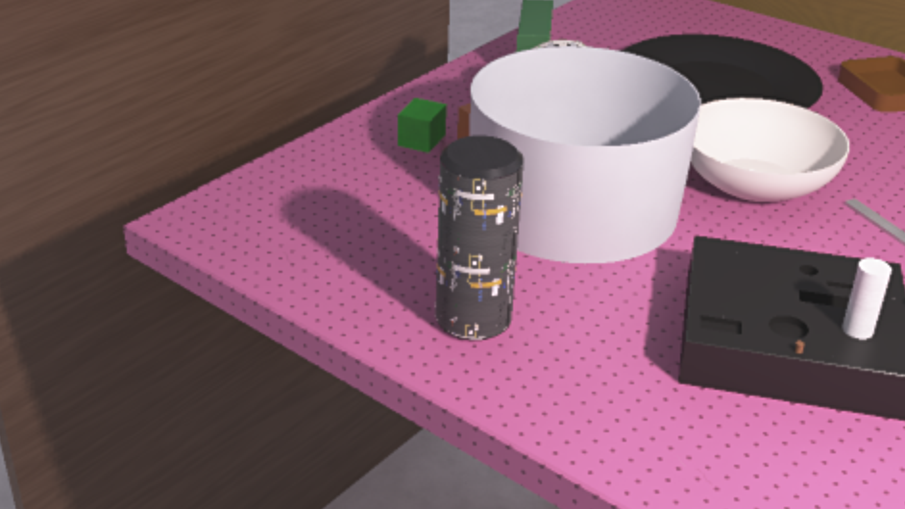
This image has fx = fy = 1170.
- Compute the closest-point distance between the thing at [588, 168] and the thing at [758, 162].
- 1 cm
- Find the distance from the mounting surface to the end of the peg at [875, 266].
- 5 cm
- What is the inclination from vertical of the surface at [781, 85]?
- 70°
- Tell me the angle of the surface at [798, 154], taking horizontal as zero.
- 42°
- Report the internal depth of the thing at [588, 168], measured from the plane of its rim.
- 9 cm
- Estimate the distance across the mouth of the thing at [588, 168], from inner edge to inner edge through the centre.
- 17 cm
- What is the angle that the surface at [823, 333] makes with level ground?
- 0°
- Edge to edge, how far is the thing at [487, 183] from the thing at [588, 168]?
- 7 cm
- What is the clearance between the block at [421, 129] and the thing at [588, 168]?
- 6 cm
